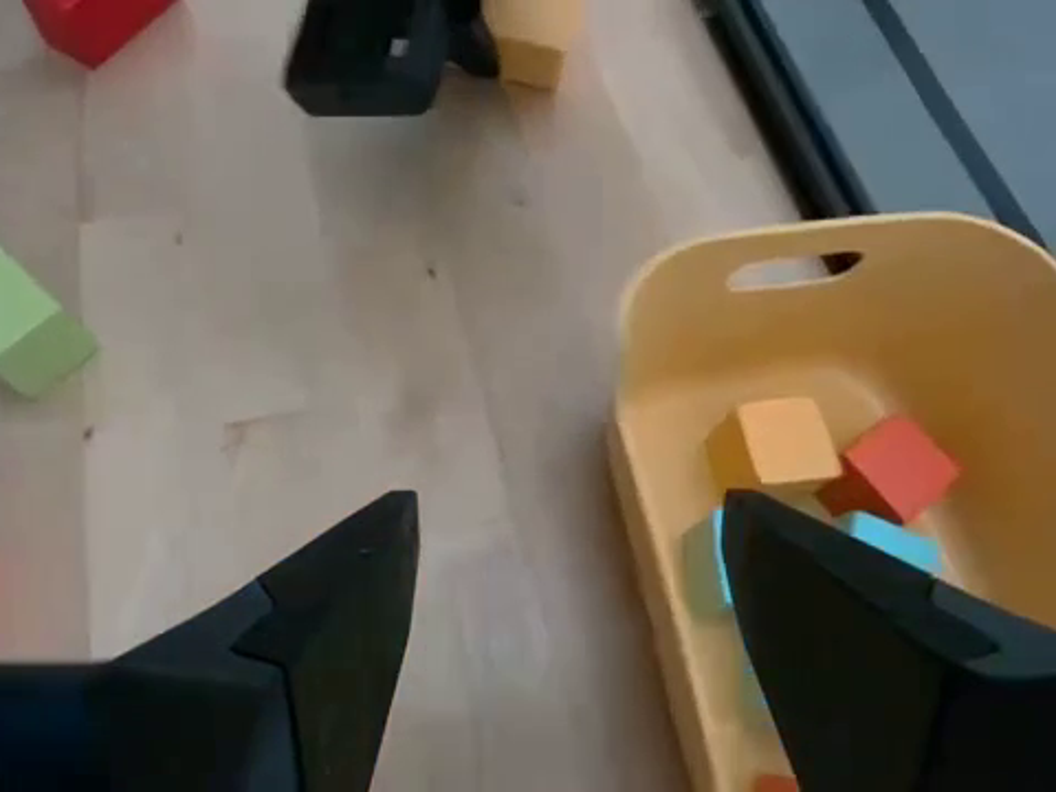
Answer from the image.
I'd like to know the width of the red cube seen at (x=894, y=467).
(A) 0.031 m
(B) 0.018 m
Answer:
A
depth of the orange cube seen at (x=777, y=443)
(A) 0.075 m
(B) 0.235 m
(C) 0.133 m
(D) 0.415 m
Answer:
B
What distance separates the yellow tray from the camera?
(A) 0.238 m
(B) 0.147 m
(C) 0.385 m
Answer:
A
